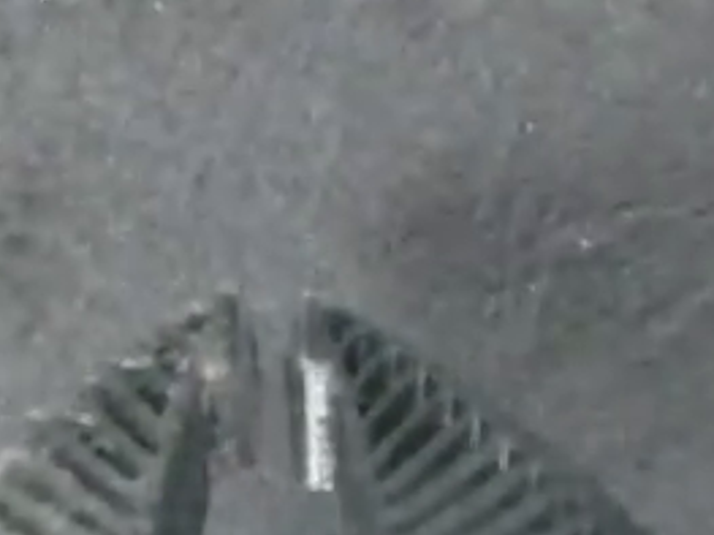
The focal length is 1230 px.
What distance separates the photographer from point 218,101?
13.8cm

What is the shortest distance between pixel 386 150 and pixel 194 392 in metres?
0.039

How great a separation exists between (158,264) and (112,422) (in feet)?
0.120

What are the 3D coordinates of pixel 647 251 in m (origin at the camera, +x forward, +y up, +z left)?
(0.142, 0.002, -0.034)

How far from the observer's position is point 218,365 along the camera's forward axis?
11.9 centimetres

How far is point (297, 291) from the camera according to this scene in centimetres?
14.5

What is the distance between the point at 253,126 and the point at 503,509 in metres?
0.058

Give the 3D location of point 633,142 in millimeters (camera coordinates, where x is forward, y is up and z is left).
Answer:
(138, 14, -31)

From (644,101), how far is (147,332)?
63 mm

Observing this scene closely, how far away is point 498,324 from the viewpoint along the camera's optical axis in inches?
5.73

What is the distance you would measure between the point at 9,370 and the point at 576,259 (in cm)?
6.8

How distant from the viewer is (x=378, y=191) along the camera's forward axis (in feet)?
0.461

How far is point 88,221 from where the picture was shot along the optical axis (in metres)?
0.143

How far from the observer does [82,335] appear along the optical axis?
14.7 centimetres

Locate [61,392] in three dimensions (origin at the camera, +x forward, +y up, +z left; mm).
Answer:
(150, -15, 35)

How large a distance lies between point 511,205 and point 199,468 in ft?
0.158

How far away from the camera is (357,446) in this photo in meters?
0.109

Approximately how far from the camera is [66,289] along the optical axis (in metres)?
0.145
